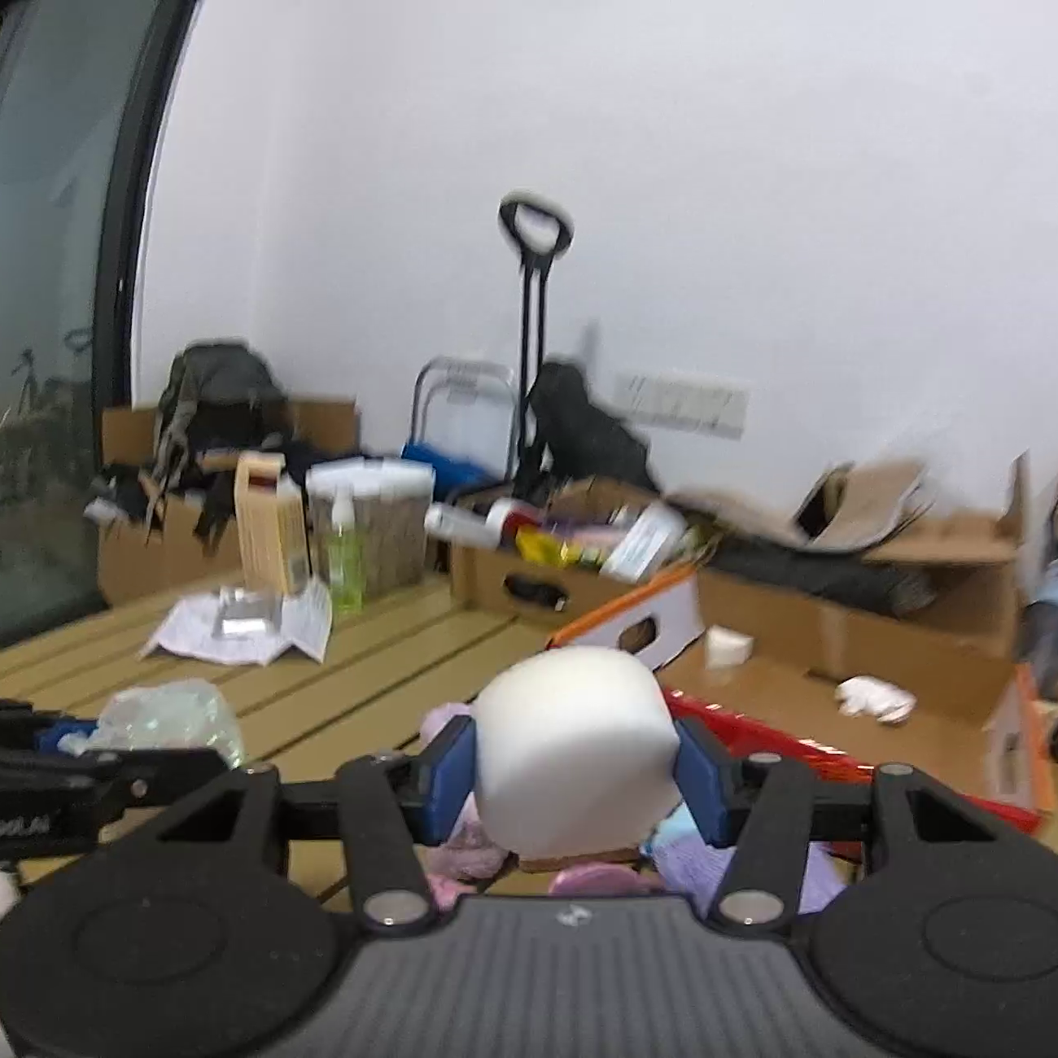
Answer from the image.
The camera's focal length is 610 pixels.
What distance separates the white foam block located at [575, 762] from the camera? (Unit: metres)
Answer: 0.119 metres.
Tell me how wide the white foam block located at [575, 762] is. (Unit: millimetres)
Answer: 42 millimetres.
